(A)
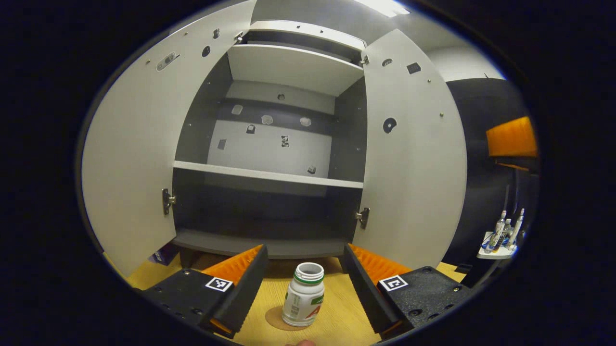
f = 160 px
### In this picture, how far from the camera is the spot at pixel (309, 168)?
63.1cm

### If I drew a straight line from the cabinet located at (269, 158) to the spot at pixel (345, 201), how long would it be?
33.2cm

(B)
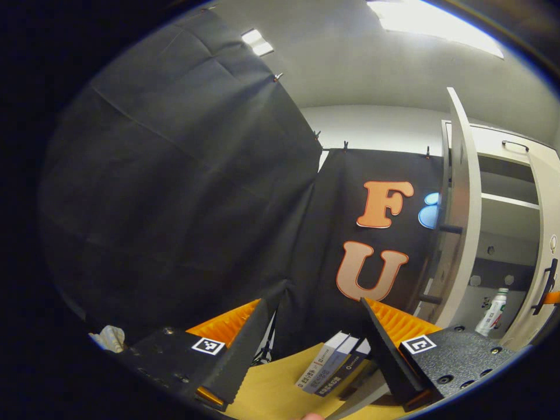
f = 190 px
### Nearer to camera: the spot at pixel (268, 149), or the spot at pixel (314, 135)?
the spot at pixel (268, 149)

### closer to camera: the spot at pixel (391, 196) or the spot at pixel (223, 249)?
the spot at pixel (223, 249)

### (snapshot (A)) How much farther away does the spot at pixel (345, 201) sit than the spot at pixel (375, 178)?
11.2cm

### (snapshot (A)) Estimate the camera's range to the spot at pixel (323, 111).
62.8cm

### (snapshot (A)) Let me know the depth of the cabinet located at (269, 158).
57.9cm

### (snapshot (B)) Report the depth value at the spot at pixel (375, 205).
87.0cm

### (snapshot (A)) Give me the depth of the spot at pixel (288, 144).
59.5cm

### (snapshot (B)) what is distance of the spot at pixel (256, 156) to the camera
67.9cm

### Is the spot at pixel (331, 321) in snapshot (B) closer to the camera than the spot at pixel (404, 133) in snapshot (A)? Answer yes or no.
no

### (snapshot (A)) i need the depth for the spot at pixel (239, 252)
28.6cm

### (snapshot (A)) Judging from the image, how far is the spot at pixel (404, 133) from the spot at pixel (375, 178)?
14.0cm

